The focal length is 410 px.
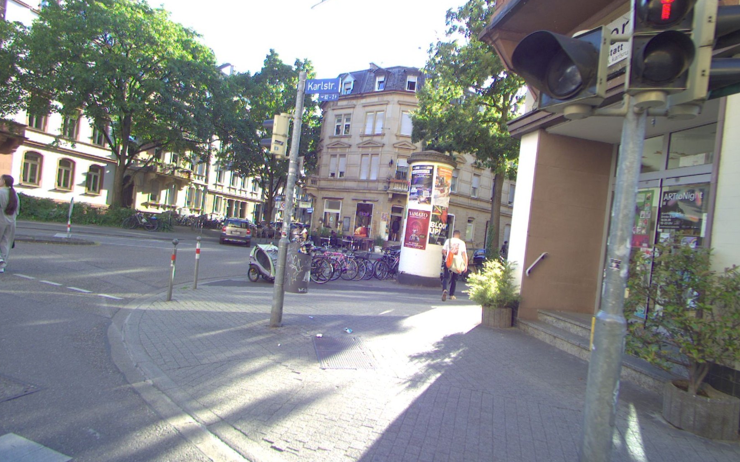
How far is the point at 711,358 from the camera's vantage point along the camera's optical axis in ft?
11.1

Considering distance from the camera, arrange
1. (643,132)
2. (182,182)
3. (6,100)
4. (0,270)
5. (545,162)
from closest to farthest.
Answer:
(643,132)
(545,162)
(0,270)
(6,100)
(182,182)

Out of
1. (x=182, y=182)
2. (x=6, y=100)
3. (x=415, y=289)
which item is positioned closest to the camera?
(x=415, y=289)

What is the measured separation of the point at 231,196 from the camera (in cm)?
5107

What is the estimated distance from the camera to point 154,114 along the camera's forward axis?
876 inches

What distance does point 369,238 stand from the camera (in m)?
33.3

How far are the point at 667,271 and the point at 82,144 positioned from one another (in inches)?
1534

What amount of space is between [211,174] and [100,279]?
1638 inches

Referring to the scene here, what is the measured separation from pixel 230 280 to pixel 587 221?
8.15 meters

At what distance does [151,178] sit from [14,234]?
112ft

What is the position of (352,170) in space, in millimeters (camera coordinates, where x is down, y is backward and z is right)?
(-4956, -34883, -1509)

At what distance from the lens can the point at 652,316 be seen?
381 cm

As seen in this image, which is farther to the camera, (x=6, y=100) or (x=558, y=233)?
(x=6, y=100)

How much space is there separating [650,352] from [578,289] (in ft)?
11.2

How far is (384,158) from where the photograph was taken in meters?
33.1

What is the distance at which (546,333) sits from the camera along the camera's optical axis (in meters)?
5.97

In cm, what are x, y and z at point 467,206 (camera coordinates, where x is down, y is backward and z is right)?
(-214, -3664, 862)

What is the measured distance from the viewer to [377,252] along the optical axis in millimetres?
32100

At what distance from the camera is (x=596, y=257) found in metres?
6.89

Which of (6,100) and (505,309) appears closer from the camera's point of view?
(505,309)

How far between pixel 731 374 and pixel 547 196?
3640 millimetres

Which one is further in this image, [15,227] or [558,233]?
[15,227]

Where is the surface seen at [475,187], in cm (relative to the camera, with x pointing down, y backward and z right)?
(-377, -3762, 957)
